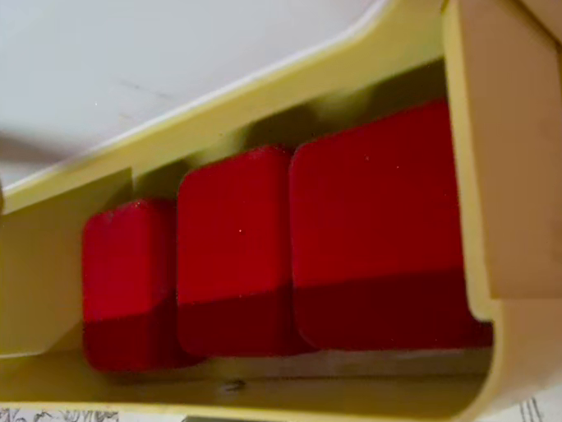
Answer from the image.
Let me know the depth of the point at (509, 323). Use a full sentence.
The camera is separated from the point at (509, 323) by 7.6 cm.

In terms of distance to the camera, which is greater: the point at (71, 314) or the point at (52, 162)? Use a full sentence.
Of the point at (71, 314) and the point at (52, 162), the one sitting further away is the point at (71, 314).

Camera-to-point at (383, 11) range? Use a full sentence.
The z-distance from the camera to the point at (383, 11) is 8.0 cm.

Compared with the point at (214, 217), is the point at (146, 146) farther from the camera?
no

